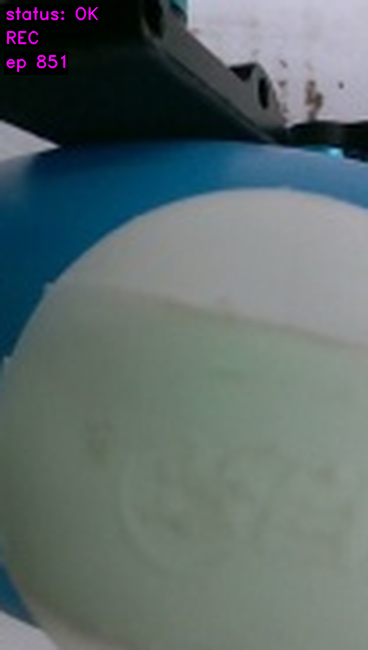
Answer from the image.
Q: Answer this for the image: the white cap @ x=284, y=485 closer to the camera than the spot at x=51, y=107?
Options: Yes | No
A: Yes
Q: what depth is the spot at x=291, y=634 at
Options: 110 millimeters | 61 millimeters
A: 61 millimeters
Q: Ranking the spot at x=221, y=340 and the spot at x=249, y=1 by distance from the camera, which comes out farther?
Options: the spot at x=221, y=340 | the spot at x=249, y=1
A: the spot at x=249, y=1
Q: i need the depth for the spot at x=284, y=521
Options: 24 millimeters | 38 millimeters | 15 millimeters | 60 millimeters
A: 60 millimeters
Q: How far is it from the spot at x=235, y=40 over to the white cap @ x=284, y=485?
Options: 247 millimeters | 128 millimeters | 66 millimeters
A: 247 millimeters
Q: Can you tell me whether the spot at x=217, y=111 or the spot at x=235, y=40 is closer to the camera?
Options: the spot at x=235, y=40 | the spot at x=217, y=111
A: the spot at x=217, y=111
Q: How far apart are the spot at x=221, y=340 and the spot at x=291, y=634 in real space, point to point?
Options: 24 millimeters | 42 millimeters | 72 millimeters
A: 24 millimeters
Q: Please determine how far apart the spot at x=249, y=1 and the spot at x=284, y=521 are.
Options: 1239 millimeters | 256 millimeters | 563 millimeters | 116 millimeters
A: 256 millimeters
